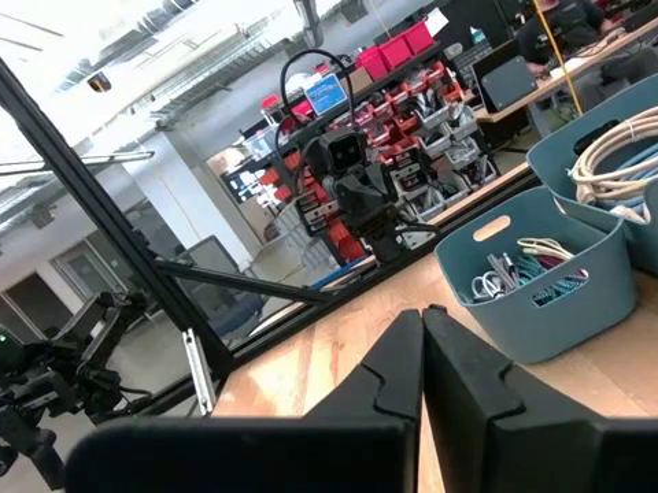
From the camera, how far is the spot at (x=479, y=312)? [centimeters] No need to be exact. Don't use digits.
Thirty-four centimetres
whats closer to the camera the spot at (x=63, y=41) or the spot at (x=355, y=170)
The spot at (x=355, y=170)
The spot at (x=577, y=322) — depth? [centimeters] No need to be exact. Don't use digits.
Thirty-three centimetres
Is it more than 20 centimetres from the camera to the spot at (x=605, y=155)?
Yep
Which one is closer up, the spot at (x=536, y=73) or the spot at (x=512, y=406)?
The spot at (x=512, y=406)
